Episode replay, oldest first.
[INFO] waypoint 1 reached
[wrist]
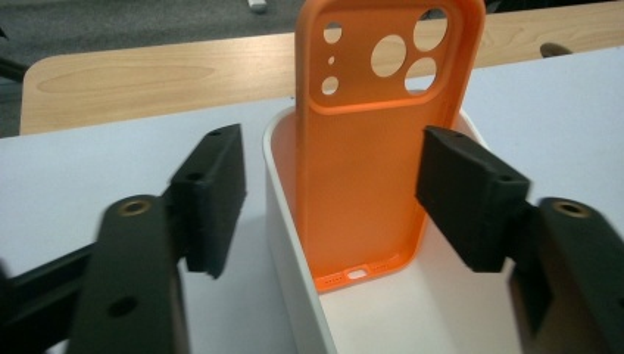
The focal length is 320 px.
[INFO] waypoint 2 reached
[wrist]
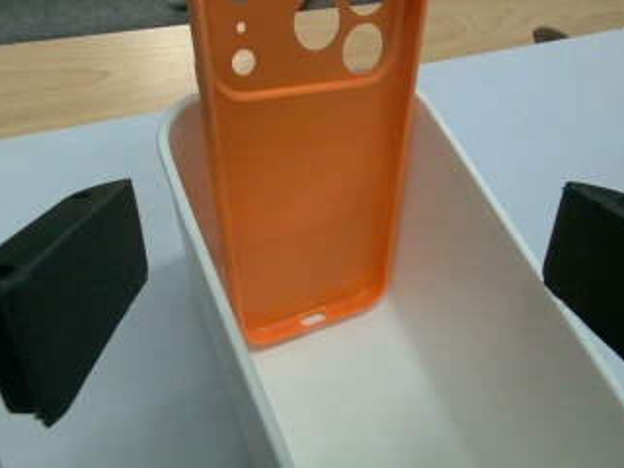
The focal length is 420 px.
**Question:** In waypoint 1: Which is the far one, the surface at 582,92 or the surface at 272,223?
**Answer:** My answer is the surface at 582,92.

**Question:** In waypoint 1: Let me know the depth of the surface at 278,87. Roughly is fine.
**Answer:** I'd estimate 29 centimetres.

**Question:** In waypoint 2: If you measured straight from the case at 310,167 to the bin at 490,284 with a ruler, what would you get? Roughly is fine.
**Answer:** ~8 centimetres

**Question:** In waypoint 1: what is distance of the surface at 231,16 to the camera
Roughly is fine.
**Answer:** Depth: 125 centimetres.

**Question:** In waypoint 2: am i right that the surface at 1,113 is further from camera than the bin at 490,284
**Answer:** yes

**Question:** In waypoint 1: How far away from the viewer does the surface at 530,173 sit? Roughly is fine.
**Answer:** I'd say 26 centimetres.

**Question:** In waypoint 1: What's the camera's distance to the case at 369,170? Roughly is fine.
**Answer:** Depth: 15 centimetres.

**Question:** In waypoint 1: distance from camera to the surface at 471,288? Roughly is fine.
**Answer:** Roughly 16 centimetres.

